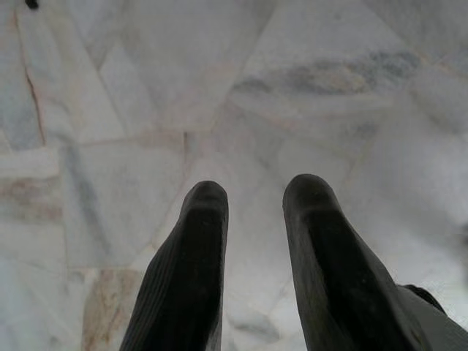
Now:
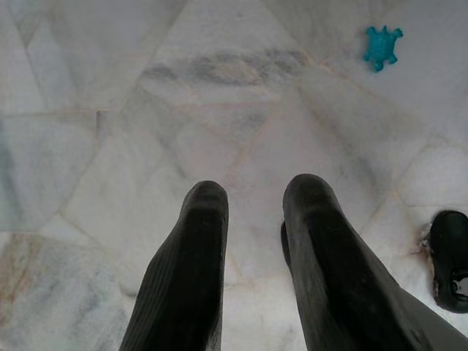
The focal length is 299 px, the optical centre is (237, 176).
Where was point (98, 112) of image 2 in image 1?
[185, 133]
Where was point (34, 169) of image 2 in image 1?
[117, 199]
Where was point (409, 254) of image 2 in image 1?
out of view
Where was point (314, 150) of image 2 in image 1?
[436, 157]
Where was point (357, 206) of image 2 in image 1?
out of view
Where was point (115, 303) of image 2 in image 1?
[225, 336]
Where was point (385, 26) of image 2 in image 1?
out of view
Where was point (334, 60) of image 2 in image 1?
[451, 58]
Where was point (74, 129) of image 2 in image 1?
[160, 153]
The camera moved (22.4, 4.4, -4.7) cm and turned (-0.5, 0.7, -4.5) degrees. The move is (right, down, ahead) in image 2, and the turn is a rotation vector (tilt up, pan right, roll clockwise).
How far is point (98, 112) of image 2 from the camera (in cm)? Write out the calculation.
Match in image 1: (185, 133)
Lens distortion: small
Without the rotation = (185, 133) rotated by (0.5, -0.7, 4.5) degrees = (185, 126)
Shift in x = 185 - 98 = 87 px
Pixels from centre = 185 - 237 = -52 px
Depth = (focal length * move right - pixels from centre * move ahead) / shift = (299 * 22.4 - (-52) * (-4.7)) / 87 = (6697.6 - 244.4) / 87 = 6453.2 / 87 = 74.2 cm
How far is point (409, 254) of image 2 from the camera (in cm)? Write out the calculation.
Match in image 1: out of view, so can't triangulate
Estimated depth ~ 60.3 cm
